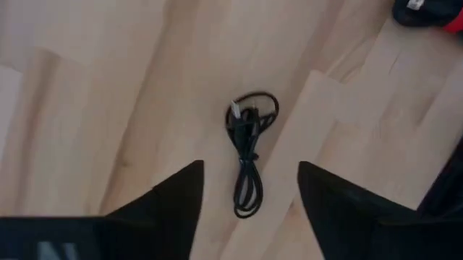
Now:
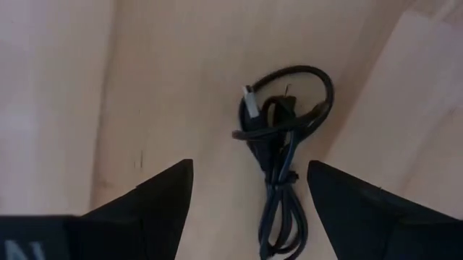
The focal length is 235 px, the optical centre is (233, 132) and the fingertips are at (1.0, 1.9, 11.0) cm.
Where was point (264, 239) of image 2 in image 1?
[236, 200]
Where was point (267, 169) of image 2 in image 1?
[240, 150]
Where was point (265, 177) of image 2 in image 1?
[239, 155]
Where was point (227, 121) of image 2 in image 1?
[214, 119]
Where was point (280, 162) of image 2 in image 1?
[248, 146]
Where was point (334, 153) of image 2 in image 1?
[280, 142]
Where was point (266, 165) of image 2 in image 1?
[240, 148]
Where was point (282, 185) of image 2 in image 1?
[249, 161]
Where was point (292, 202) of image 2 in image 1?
[254, 174]
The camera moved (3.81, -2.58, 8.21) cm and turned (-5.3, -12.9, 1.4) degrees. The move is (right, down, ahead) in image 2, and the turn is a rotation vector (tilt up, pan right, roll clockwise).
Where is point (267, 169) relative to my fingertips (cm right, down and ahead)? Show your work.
In image 1: (240, 150)
Lens distortion: small
Corrected for the turn = (240, 150) rotated by (5.3, 12.9, -1.4) degrees = (294, 128)
Disparity in y = 128 - 169 = -41 px
Pixels from centre = 128 - 132 = -4 px
Depth = (focal length * move down - pixels from centre * move ahead) / disparity = (235 * (-2.58) - (-4) * 8.21) / (-41) = (-606.3 - (-32.84)) / (-41) = -573.46 / (-41) = 14.0 cm
Right of the camera = (x - centre x) * depth / focal length = (267 - 233) * 14.0 / 235 = 2.0 cm
Down from the camera = (y - centre y) * depth / focal length = (169 - 132) * 14.0 / 235 = 2.2 cm
From the fingertips = (right, down, depth) - fingertips = (2.0, 2.2, 14.0) - (1.0, 1.9, 11.0) = (1.0, 0.3, 3.0) cm
Between the fingers? no
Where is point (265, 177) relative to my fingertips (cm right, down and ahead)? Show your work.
In image 1: (239, 155)
Lens distortion: small
Corrected for the turn = (239, 155) rotated by (5.3, 12.9, -1.4) degrees = (293, 133)
Disparity in y = 133 - 177 = -44 px
Pixels from centre = 133 - 132 = 1 px
Depth = (focal length * move down - pixels from centre * move ahead) / disparity = (235 * (-2.58) - 1 * 8.21) / (-44) = (-606.3 - 8.21) / (-44) = -614.51 / (-44) = 14.0 cm
Right of the camera = (x - centre x) * depth / focal length = (265 - 233) * 14.0 / 235 = 1.9 cm
Down from the camera = (y - centre y) * depth / focal length = (177 - 132) * 14.0 / 235 = 2.7 cm
From the fingertips = (right, down, depth) - fingertips = (1.9, 2.7, 14.0) - (1.0, 1.9, 11.0) = (0.9, 0.8, 3.0) cm
Between the fingers? no
